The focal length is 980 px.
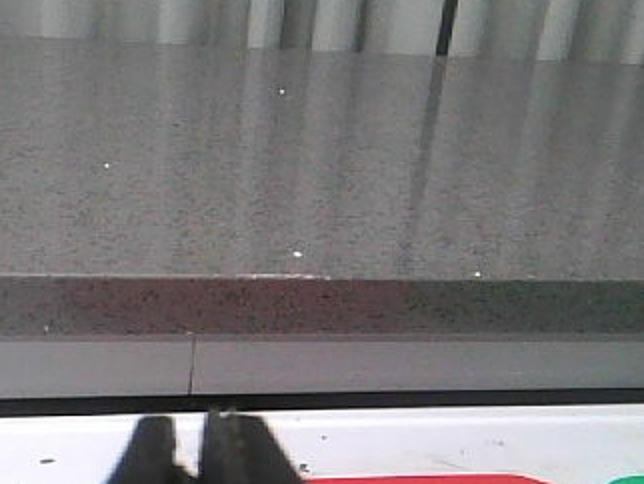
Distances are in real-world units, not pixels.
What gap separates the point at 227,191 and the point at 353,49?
59.5 centimetres

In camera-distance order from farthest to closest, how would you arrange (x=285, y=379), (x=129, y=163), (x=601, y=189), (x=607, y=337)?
1. (x=601, y=189)
2. (x=129, y=163)
3. (x=607, y=337)
4. (x=285, y=379)

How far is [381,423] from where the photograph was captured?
0.625 meters

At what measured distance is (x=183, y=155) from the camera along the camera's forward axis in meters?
0.780

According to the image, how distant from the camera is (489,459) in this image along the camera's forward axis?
0.605 m

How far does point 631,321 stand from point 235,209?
267mm

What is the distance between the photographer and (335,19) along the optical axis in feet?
4.031

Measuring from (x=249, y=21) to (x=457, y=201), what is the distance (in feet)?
1.783

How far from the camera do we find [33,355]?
56.9 cm

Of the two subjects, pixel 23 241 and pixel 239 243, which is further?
pixel 239 243

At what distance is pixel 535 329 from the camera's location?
25.22 inches

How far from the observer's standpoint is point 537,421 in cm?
65.5

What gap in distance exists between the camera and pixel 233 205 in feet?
2.253

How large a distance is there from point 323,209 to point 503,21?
688 millimetres

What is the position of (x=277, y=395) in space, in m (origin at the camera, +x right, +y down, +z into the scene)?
(-0.029, 0.098, 0.627)

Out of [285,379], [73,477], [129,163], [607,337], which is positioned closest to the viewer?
[73,477]

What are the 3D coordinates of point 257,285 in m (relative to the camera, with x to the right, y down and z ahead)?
(-0.038, 0.025, 0.578)

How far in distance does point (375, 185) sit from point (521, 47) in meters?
0.628

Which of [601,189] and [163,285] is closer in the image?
[163,285]

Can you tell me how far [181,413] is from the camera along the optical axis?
61.3cm

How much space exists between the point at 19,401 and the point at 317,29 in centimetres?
75.2

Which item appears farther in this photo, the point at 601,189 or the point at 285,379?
the point at 601,189

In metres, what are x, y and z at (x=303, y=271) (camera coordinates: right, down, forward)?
(-0.011, 0.017, 0.591)
